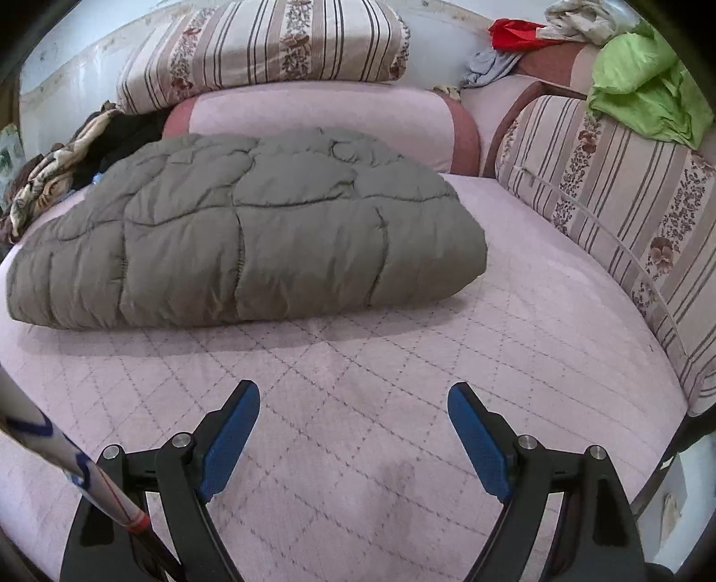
depth from camera for the spot at <458, 154>
Measure in m. A rough figure will do. Number only.
0.60
How far is the long pink bolster at <321, 117> from where the picture was taken (m)? A rough figure will do. Number only.
0.50
What's the range from the camera to the spot at <239, 98> (m)? A rough figure will do. Number only.
0.46
Which is nearer in depth, the spot at <492, 241> or the spot at <173, 246>?
spot at <173, 246>
